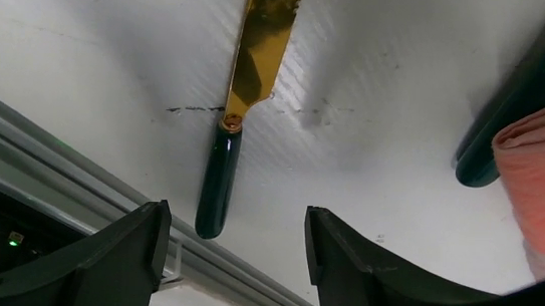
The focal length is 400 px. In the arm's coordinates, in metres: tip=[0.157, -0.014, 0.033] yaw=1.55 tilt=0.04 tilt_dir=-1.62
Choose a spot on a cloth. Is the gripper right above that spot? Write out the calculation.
Cloth: pixel (532, 149)
Going straight down, the gripper lands at: (238, 165)
Offset right in the picture ~ 0.089 m
Offset up in the picture ~ 0.042 m
Picture right, in the arm's axes = (cos(yaw), sin(yaw)) = (cos(1.55), sin(1.55)) = (0.021, 1.000)
Picture up, in the arm's axes = (-sin(yaw), cos(yaw)) = (-1.000, 0.021)
Move = offset right * picture right + offset up * picture up = 0.089 * (0.021, 1.000) + 0.042 * (-1.000, 0.021) = (-0.040, 0.090) m
Goal = tip + move = (0.157, -0.014) + (-0.040, 0.090) = (0.117, 0.076) m
Length of the move = sqrt((-0.040)**2 + 0.090**2) = 0.098 m
Lined up (within 0.02 m)? 0.098 >= 0.02, so no
